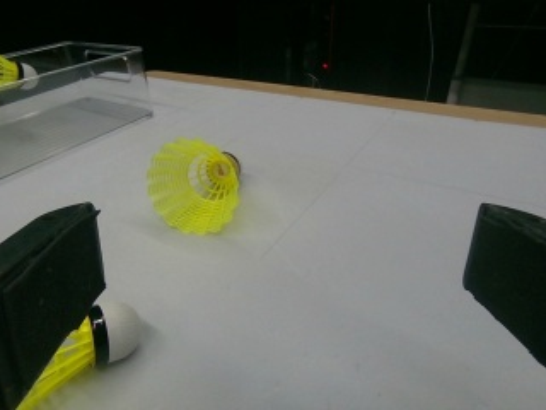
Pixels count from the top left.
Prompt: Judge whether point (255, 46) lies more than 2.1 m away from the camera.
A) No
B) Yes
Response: A)

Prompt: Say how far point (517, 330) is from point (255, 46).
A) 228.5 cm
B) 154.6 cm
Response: B)

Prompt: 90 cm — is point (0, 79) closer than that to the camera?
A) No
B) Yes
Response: B)

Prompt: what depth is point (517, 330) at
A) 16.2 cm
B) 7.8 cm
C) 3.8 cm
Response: B)

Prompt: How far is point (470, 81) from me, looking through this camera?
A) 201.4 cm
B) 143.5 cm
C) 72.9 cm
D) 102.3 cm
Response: B)

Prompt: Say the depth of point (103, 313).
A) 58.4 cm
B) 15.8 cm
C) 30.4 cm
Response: B)

